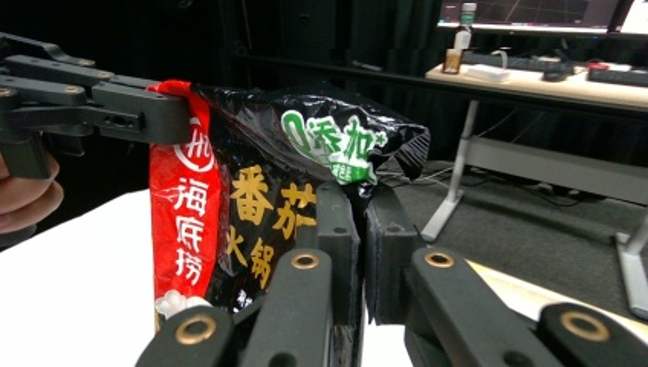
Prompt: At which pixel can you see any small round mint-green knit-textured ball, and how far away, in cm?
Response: I can't tell, because I don't see any small round mint-green knit-textured ball.

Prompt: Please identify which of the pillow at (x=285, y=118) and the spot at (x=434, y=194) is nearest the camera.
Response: I don't see a pillow.

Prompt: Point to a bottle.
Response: (x=463, y=31)

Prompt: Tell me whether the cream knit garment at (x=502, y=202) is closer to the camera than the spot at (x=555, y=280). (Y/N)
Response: I can't answer that: there isn't a cream knit garment in the photo.

